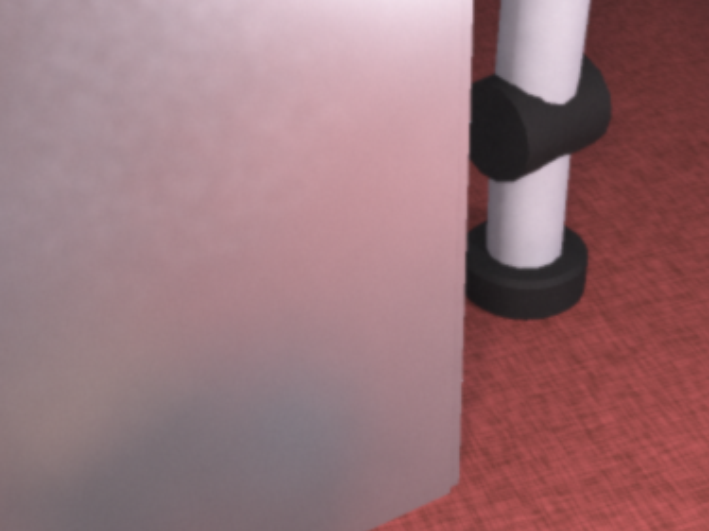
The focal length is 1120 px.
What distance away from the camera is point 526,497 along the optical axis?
659 mm

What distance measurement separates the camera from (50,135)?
0.416 m

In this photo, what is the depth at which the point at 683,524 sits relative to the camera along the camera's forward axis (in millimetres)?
640

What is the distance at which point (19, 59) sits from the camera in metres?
0.395

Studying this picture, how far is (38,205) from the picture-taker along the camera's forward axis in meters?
0.429

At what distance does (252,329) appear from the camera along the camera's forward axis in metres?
0.518

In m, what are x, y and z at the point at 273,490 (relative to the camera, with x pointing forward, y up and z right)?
(0.583, -0.117, -0.042)

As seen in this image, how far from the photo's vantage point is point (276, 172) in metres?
0.479

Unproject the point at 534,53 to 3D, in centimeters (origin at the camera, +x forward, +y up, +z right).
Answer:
(68.4, 12.9, 10.9)

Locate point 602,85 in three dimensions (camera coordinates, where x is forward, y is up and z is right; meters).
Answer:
(0.726, 0.115, 0.159)

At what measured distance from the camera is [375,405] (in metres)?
0.590

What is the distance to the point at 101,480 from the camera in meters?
0.519
